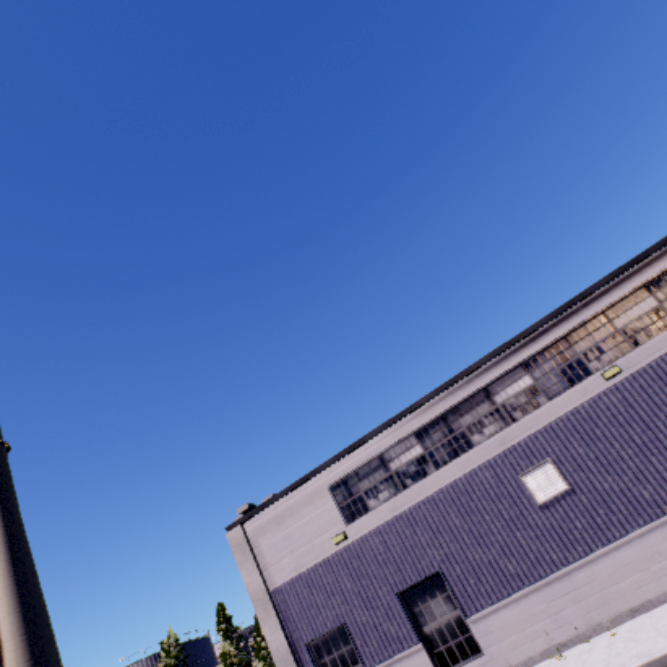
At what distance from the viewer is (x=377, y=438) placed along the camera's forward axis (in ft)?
54.6

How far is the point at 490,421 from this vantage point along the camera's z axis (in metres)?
15.4

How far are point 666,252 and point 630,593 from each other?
929 cm

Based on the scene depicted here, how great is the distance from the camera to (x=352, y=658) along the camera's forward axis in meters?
14.7

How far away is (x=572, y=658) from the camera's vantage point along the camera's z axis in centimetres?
1131

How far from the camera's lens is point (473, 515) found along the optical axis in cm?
1454

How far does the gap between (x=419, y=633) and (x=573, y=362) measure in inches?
358

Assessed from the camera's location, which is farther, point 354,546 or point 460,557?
point 354,546

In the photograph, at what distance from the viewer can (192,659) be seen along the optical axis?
65.4 meters

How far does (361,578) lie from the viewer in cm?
1526

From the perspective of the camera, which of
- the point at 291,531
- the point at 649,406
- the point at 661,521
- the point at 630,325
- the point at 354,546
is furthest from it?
the point at 291,531

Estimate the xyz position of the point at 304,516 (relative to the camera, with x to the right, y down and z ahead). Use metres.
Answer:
(-0.97, 6.28, 16.78)

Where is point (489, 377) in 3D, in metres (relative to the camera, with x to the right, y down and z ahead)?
(4.77, 1.47, 15.76)

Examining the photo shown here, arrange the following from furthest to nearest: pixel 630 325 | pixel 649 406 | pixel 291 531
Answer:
pixel 291 531 → pixel 630 325 → pixel 649 406

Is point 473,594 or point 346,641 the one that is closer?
point 473,594

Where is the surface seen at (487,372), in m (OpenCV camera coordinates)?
(4.73, 1.32, 15.83)

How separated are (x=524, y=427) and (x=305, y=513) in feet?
24.8

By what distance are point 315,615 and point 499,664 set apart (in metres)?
5.67

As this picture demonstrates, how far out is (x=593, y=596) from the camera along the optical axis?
12.6 meters

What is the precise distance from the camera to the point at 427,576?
14.5 meters

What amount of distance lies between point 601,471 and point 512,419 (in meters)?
2.76

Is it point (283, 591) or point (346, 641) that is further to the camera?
point (283, 591)

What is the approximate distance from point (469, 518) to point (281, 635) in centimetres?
718
